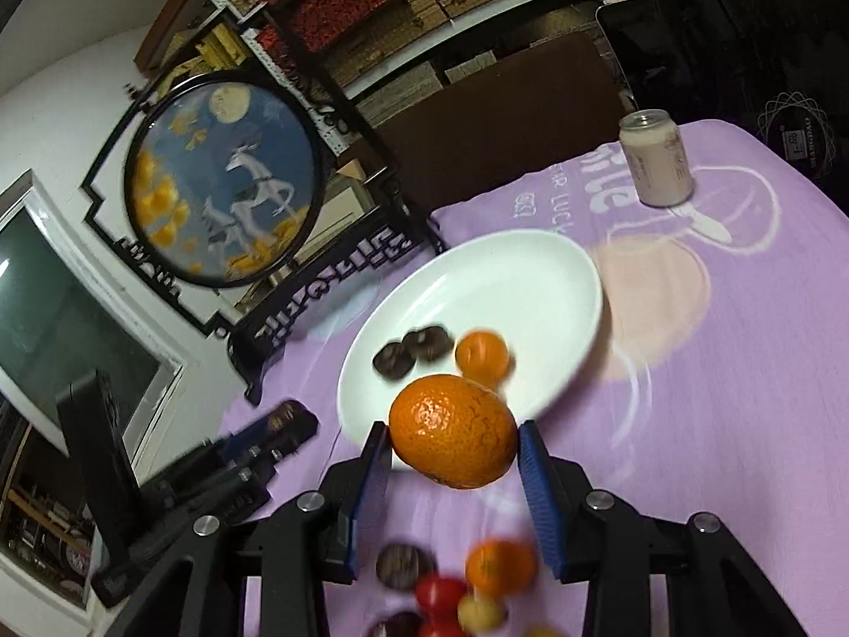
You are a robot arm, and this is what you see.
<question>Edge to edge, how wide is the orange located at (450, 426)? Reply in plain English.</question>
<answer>About 0.042 meters across.</answer>
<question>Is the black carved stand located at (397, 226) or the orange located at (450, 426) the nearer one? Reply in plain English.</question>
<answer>The orange is in front.</answer>
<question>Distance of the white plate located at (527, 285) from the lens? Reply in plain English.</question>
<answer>I'd estimate 0.339 meters.</answer>
